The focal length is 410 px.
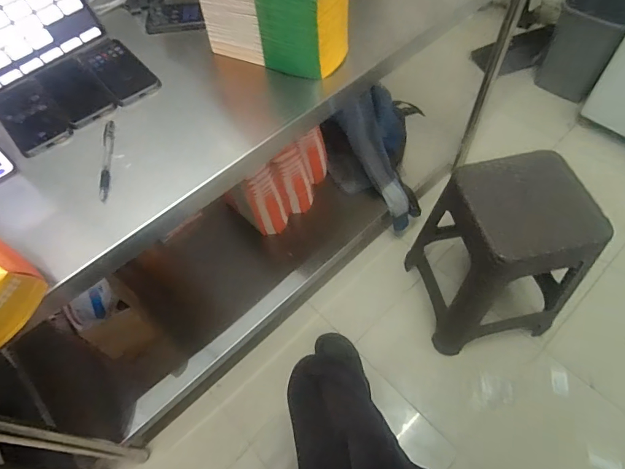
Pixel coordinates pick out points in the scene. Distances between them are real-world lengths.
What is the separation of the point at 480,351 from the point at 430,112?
1.28 m

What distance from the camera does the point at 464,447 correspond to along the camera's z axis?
1.09 meters

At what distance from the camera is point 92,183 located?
1.890 feet

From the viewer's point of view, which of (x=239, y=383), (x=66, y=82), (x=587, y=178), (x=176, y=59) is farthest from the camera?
(x=587, y=178)

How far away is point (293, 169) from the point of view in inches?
47.11

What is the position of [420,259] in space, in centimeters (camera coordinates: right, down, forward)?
(32.9, 7.5, 123.6)

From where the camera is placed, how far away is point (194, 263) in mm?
1314

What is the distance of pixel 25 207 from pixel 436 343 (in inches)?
42.12

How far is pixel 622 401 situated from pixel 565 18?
141.4cm

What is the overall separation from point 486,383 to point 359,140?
0.81m

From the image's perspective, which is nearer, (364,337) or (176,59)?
(176,59)

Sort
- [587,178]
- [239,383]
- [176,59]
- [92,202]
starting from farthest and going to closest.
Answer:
1. [587,178]
2. [239,383]
3. [176,59]
4. [92,202]

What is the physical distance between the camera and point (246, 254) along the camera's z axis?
1.29m

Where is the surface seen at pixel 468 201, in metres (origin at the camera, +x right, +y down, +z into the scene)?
(0.350, -0.074, 0.913)

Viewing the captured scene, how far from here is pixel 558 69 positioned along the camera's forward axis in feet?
5.20

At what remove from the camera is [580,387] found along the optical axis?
44.84 inches

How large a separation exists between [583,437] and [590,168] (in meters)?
0.97

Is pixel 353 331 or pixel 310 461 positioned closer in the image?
pixel 310 461

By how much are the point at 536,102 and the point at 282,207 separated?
1194 millimetres

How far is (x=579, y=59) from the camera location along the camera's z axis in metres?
1.50

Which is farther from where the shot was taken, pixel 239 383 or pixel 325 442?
pixel 239 383

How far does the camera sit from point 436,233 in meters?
1.19

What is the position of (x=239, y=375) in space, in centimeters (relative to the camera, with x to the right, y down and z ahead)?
(-21.7, 41.8, 120.4)
